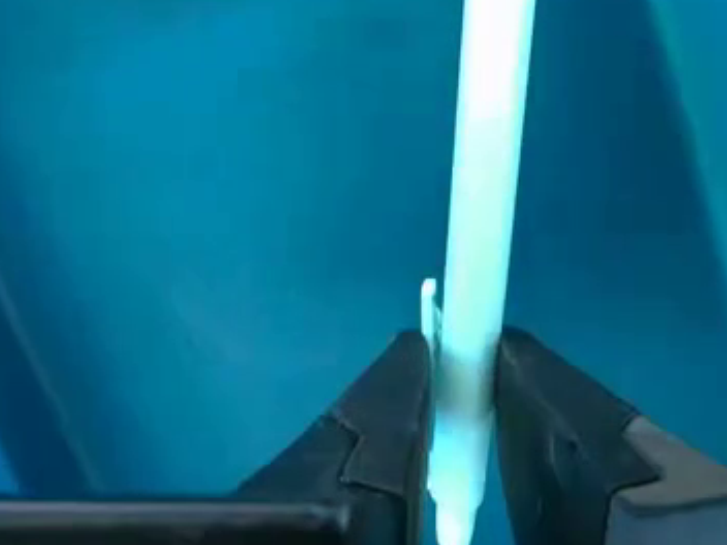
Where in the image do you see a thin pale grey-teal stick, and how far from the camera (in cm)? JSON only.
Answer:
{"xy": [488, 98], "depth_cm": 8.7}

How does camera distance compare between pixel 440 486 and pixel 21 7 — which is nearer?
pixel 440 486

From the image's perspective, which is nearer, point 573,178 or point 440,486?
point 440,486

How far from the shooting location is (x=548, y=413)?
0.076m

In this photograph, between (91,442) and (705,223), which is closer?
(705,223)

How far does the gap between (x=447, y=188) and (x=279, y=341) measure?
5.4cm

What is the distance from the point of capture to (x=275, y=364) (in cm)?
16.4

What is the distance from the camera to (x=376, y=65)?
143 mm

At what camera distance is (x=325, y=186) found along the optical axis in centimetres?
15.2

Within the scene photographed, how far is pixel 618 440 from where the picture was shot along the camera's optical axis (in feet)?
0.224

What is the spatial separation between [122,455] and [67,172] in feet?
0.238

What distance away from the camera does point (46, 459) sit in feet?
0.569

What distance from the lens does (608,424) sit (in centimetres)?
7.2

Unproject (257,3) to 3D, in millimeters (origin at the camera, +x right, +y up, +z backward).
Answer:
(-23, 58, -144)

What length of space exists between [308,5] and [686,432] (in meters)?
0.128

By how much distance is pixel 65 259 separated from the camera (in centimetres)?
16.8

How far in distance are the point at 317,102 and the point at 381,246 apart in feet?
0.115

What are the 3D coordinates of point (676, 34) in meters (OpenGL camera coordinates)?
(0.063, 0.048, -0.128)
